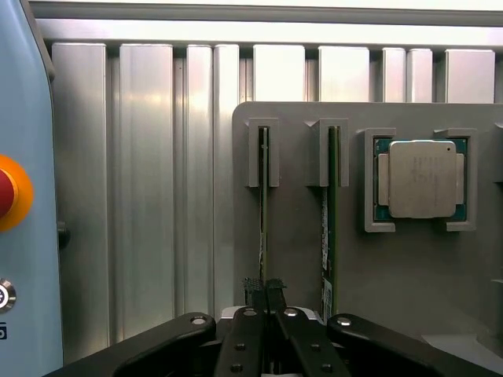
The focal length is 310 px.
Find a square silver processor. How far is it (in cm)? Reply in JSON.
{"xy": [421, 164], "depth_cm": 16.9}
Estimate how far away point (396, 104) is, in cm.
18.3
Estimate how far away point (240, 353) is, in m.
0.081
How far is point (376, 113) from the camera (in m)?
0.183
